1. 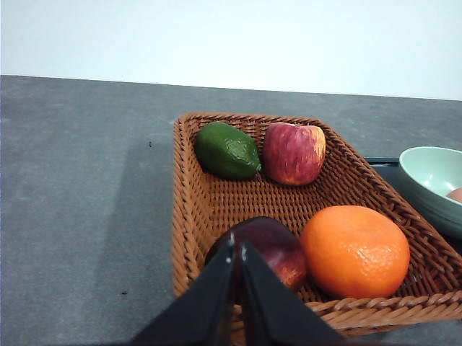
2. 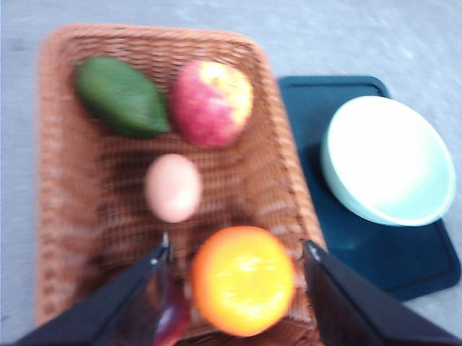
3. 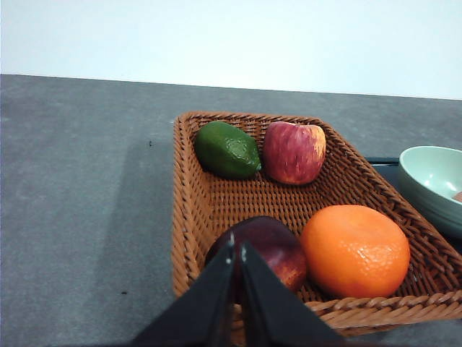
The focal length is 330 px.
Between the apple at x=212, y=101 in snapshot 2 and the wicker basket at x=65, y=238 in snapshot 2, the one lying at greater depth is the apple.
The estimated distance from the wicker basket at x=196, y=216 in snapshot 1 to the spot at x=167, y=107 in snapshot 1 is 37.1 cm.
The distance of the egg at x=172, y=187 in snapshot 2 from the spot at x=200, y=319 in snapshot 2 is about 10.8 cm.
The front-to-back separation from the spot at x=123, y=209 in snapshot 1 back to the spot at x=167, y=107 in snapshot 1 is 25.1 cm.
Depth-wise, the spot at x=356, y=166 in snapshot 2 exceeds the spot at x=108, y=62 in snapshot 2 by 10.4 cm.
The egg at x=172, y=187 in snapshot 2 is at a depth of 26.0 cm.
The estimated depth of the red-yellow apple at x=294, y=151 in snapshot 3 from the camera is 34.1 cm.
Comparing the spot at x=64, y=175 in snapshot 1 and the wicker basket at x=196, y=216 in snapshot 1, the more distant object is the spot at x=64, y=175 in snapshot 1.
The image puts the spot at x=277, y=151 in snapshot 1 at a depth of 34.7 cm.
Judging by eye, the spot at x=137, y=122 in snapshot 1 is 51.2 cm from the camera.
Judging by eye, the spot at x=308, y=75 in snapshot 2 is 41.9 cm from the camera.
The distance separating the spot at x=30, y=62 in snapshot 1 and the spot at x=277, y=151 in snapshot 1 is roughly 54.7 cm.
